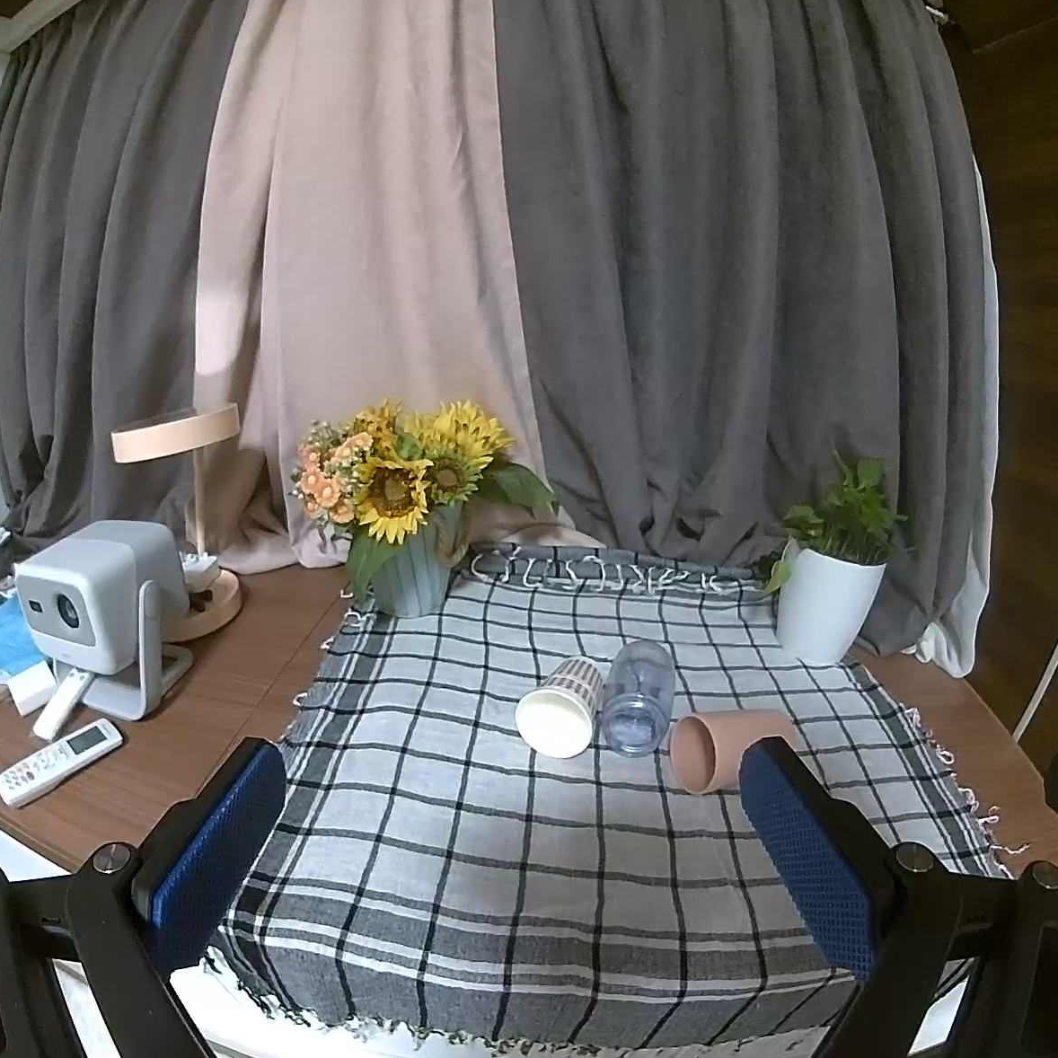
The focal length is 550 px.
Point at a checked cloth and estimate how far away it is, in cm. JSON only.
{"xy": [441, 877], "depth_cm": 37.5}
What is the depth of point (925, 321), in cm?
49.5
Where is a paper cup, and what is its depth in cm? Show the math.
Location: (556, 714)
Opposite edges: (530, 745), (602, 680)
Size in pixels = √((602 - 530)² + (745 - 680)²) = 97 px
Actual size ≈ 9.3 cm
Distance from the camera = focal length × actual size / size in pixels = 550 × 9.3 / 97 = 52.7 cm
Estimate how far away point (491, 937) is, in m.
0.329
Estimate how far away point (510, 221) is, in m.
0.646
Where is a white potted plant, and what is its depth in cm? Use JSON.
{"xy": [825, 580], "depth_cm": 59.5}
